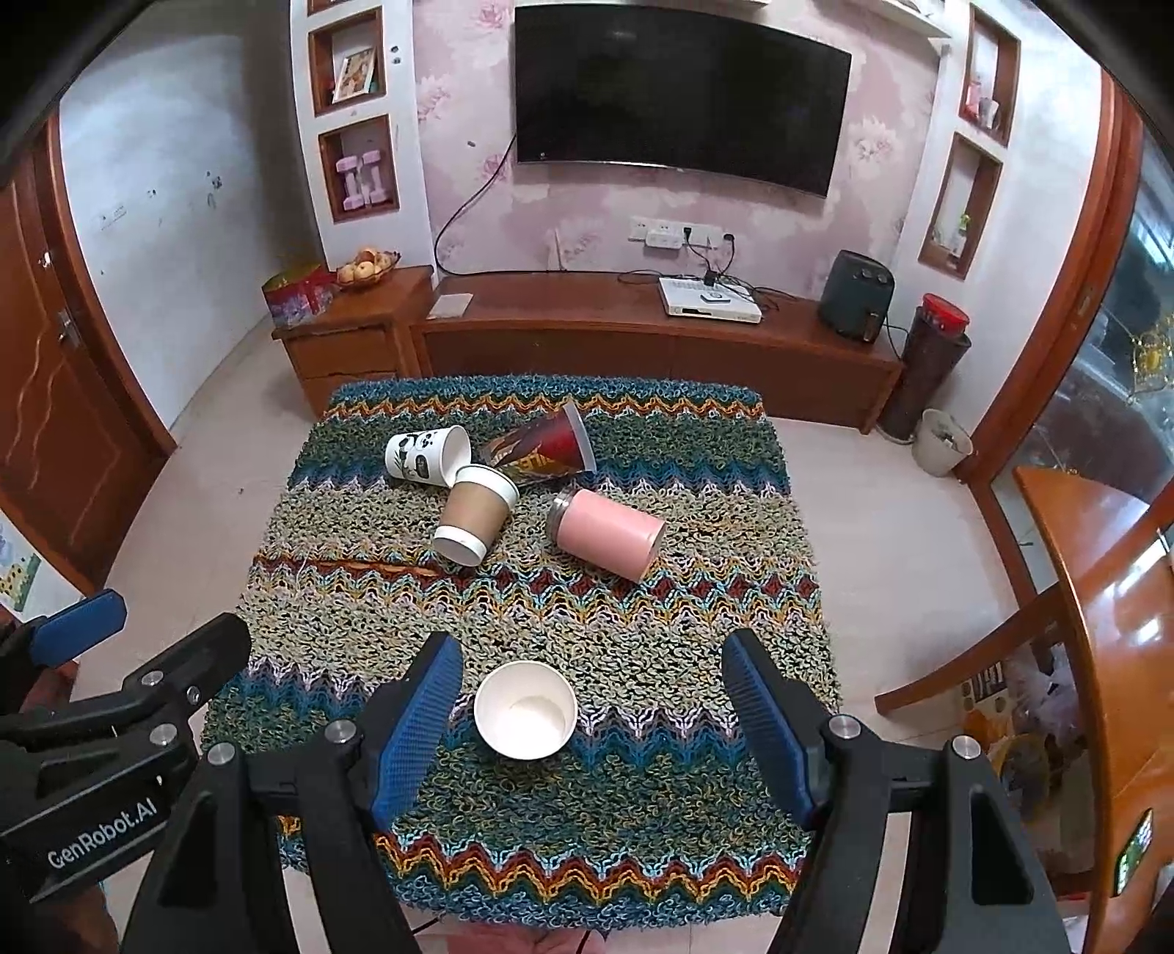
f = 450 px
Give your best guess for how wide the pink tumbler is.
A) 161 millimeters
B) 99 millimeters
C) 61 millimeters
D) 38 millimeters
C
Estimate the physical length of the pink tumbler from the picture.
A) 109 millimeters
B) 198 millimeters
A
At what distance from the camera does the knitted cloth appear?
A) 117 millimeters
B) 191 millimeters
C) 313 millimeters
C
